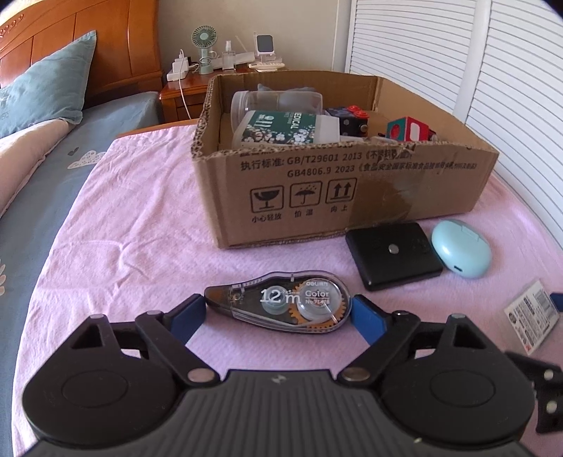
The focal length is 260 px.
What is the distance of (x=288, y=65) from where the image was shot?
1.050 metres

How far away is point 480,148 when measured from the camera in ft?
0.510

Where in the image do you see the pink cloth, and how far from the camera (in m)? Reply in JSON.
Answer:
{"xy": [141, 229], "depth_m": 0.199}

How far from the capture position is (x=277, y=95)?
23.9 cm

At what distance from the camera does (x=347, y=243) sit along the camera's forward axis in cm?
18.7

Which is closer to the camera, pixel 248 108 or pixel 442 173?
pixel 442 173

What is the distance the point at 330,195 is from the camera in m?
0.165

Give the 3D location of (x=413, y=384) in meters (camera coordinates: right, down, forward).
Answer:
(0.034, 0.037, 0.051)

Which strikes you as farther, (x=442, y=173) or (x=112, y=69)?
(x=112, y=69)

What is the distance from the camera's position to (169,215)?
0.213 m

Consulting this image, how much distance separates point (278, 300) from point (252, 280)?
0.021 metres

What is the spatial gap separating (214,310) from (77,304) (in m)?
0.111

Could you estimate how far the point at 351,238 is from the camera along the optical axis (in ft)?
0.607

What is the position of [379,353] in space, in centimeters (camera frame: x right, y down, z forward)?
(3.0, 3.5, 6.8)

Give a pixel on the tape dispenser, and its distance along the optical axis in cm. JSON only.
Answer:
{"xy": [282, 302], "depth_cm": 14.1}

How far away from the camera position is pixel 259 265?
17.6 centimetres

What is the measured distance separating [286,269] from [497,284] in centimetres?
18.1

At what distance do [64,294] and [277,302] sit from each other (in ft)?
0.552

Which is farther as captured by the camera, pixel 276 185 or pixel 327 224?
pixel 327 224
